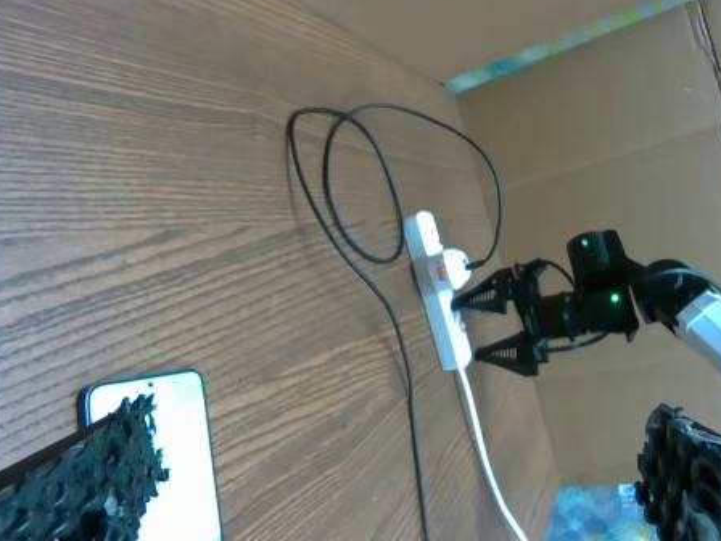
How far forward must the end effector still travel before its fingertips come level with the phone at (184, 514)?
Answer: 12.9 centimeters
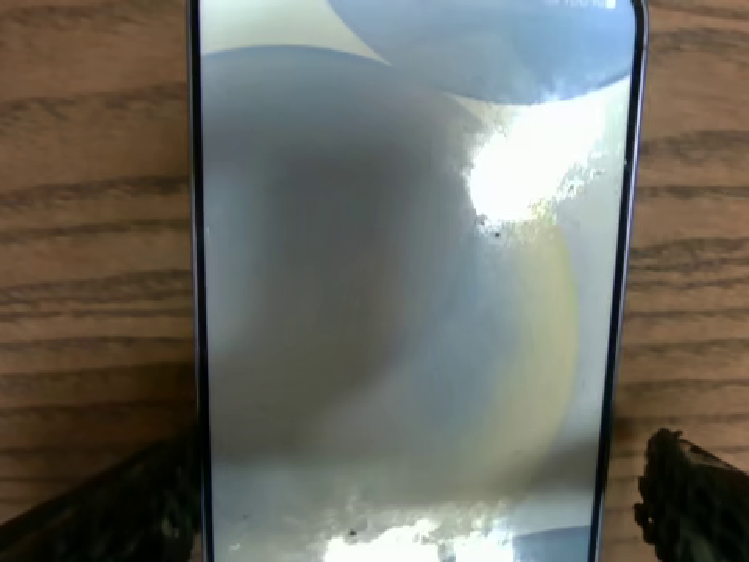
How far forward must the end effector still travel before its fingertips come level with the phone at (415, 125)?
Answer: 2.1 centimeters
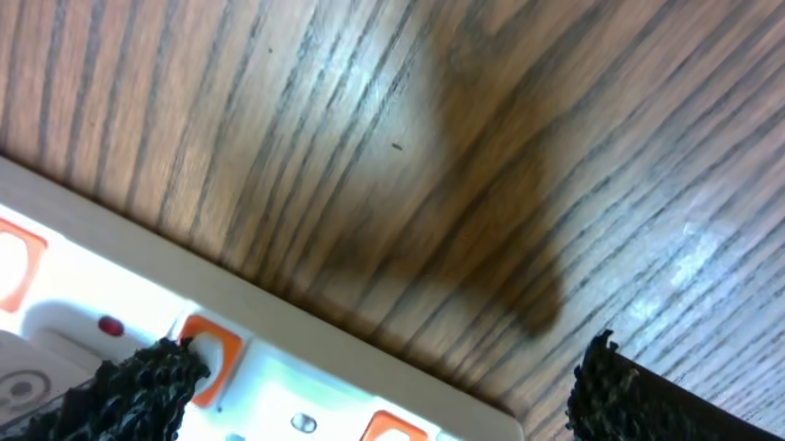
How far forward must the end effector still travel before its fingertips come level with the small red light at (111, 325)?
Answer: 0.7 centimeters
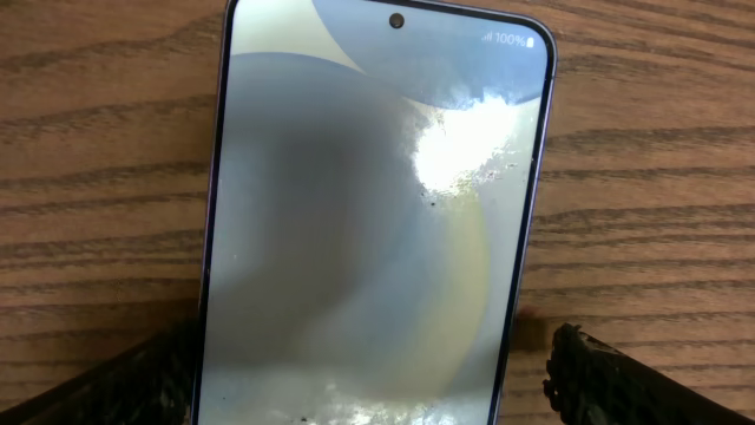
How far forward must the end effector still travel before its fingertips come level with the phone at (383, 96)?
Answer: 2.5 centimeters
